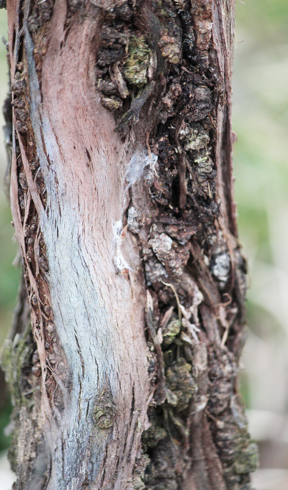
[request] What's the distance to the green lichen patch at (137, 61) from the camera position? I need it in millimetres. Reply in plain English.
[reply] Somewhere near 111mm.
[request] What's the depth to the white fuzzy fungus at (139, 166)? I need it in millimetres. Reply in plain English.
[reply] Roughly 121mm.
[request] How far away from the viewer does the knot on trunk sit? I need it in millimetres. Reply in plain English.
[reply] Roughly 116mm.
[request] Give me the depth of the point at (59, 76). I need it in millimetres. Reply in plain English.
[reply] The depth is 111mm.
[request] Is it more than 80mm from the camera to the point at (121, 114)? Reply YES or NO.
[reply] YES
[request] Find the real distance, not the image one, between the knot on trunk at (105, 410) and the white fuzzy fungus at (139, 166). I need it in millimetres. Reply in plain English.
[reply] I'd say 75mm.
